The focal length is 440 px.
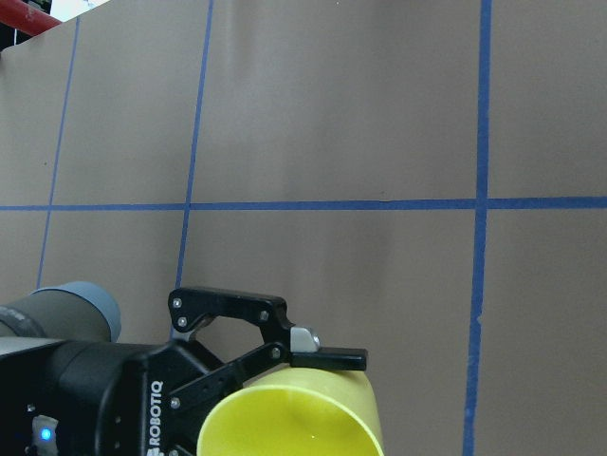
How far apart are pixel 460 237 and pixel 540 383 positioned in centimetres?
13.7

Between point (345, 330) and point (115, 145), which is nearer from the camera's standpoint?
point (345, 330)

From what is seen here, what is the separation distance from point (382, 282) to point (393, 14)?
0.291 m

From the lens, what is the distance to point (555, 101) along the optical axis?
0.377 metres

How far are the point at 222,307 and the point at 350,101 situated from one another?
1.074 feet

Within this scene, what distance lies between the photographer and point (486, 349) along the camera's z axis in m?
0.383

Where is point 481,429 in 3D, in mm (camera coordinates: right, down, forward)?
(153, 175, 376)

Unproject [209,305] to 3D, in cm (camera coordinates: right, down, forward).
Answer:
(-5.3, 4.4, 24.6)

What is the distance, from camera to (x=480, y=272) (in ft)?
1.290

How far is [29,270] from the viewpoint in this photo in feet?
2.837

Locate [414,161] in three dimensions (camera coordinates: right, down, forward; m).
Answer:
(0.112, -0.065, 0.442)

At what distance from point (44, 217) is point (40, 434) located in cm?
75.3

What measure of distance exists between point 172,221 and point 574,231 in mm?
503

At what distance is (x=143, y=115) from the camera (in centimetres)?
71.7

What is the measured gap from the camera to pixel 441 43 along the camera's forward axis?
1.453 feet

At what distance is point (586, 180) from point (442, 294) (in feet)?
0.501

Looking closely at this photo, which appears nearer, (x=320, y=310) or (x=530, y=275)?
(x=530, y=275)

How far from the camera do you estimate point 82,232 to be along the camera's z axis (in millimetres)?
774

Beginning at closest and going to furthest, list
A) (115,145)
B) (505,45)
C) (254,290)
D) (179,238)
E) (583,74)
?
1. (583,74)
2. (505,45)
3. (254,290)
4. (179,238)
5. (115,145)

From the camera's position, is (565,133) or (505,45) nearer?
(565,133)

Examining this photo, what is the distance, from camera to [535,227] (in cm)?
37.3

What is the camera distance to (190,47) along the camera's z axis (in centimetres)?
67.1

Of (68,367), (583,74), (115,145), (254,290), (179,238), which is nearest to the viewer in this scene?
(68,367)
